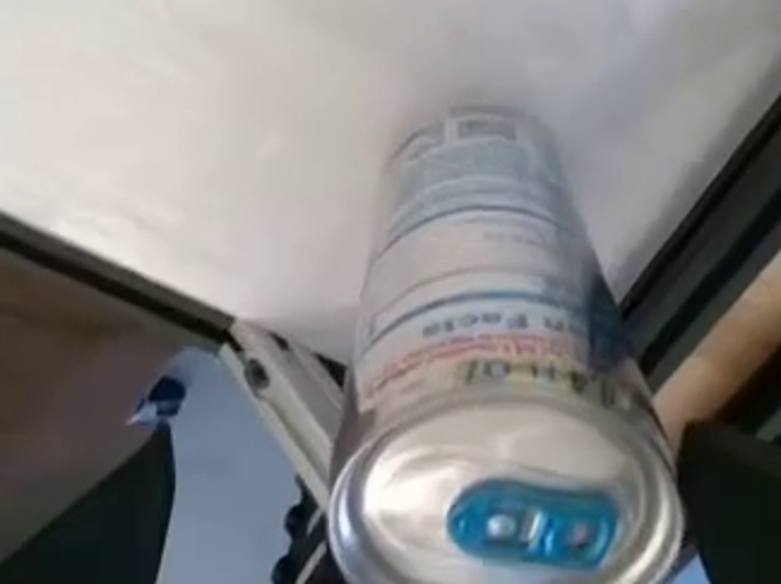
Q: Would you say the metal bracket is left or right of the gripper?
A: left
Q: how far is the metal bracket in front of gripper along the direction its pointing
Answer in inches. Roughly is fine. Leave out the unit.
A: 5
Q: At what distance from the camera does the can appear? Answer in inches. Roughly is fine. Leave out the unit.
A: 4
